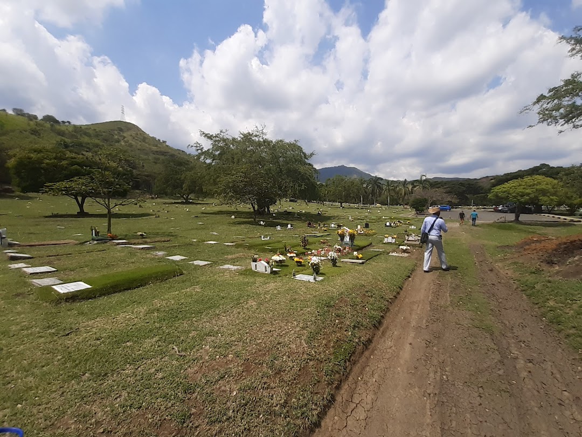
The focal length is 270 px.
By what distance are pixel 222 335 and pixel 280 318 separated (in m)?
1.30

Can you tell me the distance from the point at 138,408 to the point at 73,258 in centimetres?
947

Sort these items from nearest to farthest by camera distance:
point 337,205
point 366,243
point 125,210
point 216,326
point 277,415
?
1. point 277,415
2. point 216,326
3. point 366,243
4. point 125,210
5. point 337,205

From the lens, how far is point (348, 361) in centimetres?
484

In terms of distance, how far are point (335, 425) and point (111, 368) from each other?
337 centimetres

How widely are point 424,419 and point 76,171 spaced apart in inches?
1346

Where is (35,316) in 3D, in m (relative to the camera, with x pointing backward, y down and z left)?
(-5.33, 1.97, 5.13)

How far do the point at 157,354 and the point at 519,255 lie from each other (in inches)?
582

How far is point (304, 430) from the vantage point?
3432 mm

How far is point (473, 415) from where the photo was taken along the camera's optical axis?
3.74 metres

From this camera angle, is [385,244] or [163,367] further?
[385,244]

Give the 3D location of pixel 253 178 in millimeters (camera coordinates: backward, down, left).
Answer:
(-25141, -3806, 3551)

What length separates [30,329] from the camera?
4852 millimetres

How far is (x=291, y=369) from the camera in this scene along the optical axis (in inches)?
170

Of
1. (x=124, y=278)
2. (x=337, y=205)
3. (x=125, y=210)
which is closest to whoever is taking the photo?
(x=124, y=278)

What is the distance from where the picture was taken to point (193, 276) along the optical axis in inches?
335

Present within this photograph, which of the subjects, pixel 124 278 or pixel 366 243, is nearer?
pixel 124 278

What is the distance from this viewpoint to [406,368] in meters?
4.75

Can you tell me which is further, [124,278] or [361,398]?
[124,278]

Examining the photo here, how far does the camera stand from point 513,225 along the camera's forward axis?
26.1m

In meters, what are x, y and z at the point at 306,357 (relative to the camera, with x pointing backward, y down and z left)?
(-4.63, 2.42, -0.27)

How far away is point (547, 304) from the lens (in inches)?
280

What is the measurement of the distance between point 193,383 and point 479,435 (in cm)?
388
